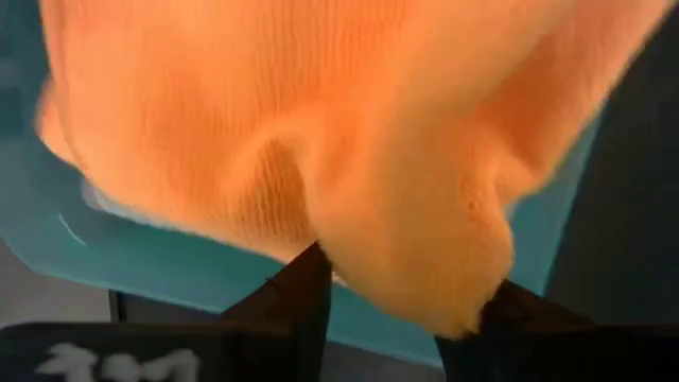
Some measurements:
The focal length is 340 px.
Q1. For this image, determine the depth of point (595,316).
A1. I'd say 17.0 cm.

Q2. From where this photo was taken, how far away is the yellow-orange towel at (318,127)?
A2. The depth is 8.7 cm.

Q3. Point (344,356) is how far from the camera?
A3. About 19.3 cm from the camera.

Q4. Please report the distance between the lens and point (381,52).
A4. 8.2 cm, roughly.

